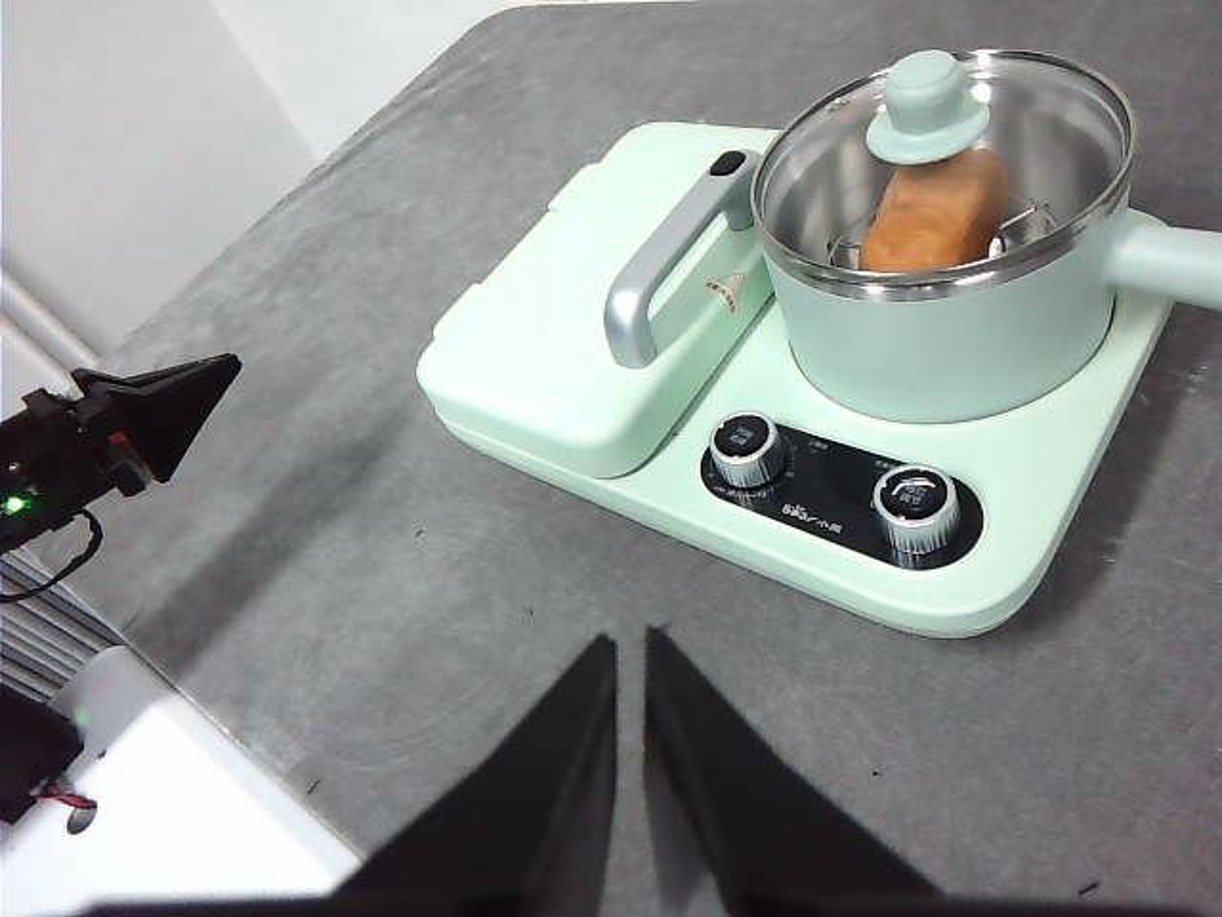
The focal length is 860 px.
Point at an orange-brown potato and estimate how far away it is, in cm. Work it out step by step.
Position in the image: (940, 218)
Edge pixels: (879, 210), (1003, 210)
Apparent size = 1003 - 879 = 124 px
Physical size ≈ 5.6 cm
Depth = focal length * physical size / apparent size = 860 * 5.6 / 124 = 38.8 cm
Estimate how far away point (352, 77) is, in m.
1.349
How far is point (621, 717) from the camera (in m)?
0.421
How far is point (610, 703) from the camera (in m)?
0.102
